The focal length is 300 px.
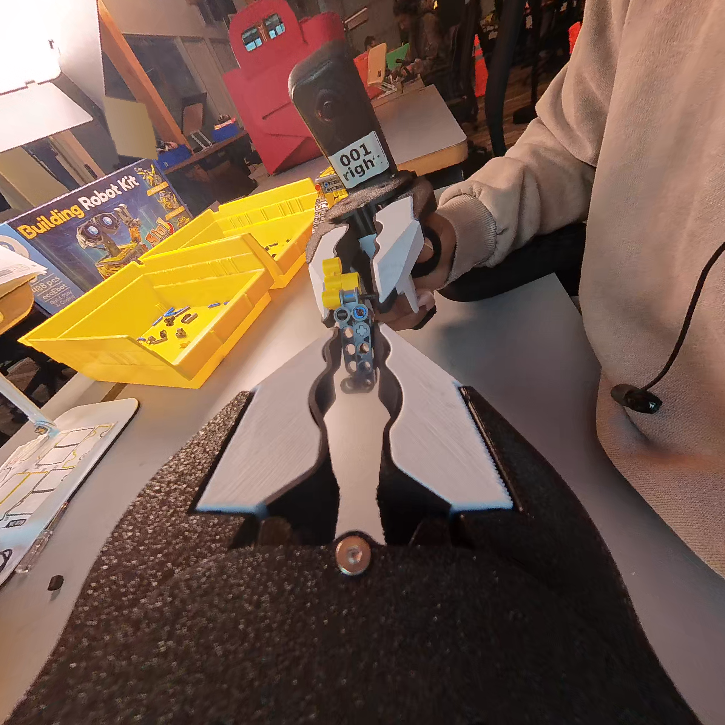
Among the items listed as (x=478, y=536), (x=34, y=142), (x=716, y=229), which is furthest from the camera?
(x=34, y=142)

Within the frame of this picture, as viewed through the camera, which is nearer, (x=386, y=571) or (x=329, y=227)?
(x=386, y=571)

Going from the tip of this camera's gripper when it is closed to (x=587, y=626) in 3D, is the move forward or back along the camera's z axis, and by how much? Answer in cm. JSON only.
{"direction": "back", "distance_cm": 10.8}

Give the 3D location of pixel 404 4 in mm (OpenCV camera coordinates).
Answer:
(402, -3423, 2907)

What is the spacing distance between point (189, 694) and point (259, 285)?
45.2cm

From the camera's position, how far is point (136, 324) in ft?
1.81

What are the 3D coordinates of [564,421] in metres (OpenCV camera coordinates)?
(0.138, 0.041, 0.209)

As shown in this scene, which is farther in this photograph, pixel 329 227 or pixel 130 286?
pixel 130 286

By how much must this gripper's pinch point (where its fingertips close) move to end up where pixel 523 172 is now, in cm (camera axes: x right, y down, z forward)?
(14.4, -15.6, 12.0)

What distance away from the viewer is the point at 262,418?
0.09 meters

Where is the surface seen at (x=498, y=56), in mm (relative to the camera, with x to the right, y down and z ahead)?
(416, -935, 929)

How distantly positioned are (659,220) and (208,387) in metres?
0.42

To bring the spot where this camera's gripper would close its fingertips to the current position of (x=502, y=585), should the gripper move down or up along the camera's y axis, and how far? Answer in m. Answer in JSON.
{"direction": "down", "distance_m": 0.050}

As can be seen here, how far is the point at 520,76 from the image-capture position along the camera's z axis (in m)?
3.64

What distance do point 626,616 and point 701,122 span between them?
201 millimetres

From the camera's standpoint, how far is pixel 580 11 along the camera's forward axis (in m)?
2.87

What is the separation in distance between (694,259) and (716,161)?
4.0 cm

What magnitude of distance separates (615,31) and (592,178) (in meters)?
0.10

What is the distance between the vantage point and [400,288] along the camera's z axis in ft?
0.50

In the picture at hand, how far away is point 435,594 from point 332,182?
52.3 cm

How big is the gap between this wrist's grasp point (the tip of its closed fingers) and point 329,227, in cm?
11.8

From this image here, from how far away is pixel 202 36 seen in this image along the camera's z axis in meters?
4.56

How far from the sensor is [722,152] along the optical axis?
12.7cm

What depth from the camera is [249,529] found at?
0.06 metres

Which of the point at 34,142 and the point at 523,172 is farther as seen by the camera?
the point at 34,142

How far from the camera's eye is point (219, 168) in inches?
102.92

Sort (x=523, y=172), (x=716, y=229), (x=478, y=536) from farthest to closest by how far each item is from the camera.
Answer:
(x=523, y=172), (x=716, y=229), (x=478, y=536)
